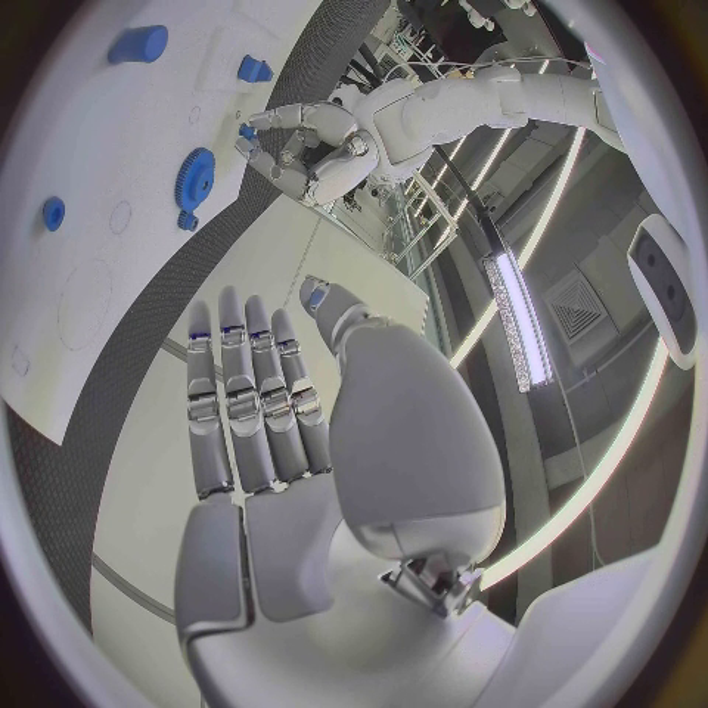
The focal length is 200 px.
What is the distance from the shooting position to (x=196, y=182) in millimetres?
135

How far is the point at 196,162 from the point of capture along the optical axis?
0.13m

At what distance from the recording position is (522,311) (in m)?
0.48

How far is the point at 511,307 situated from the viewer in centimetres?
51.7
